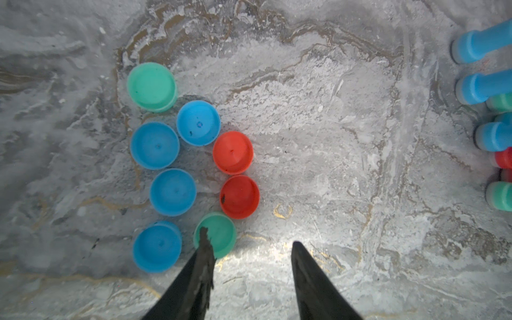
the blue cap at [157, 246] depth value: 10.7 cm
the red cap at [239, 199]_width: 2.6 cm
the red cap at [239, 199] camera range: 12.0 cm
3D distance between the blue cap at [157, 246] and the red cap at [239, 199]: 5.4 cm
